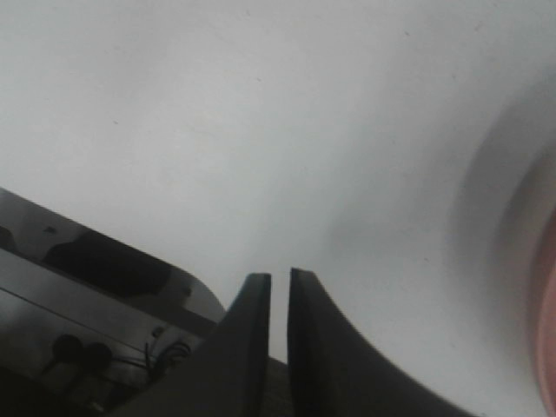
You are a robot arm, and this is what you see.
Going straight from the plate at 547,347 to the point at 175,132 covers 20.8cm.
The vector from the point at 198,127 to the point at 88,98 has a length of 5.5cm.
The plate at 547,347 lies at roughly 21.1cm from the camera.
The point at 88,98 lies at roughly 21.3cm from the camera.
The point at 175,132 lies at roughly 21.3cm from the camera.
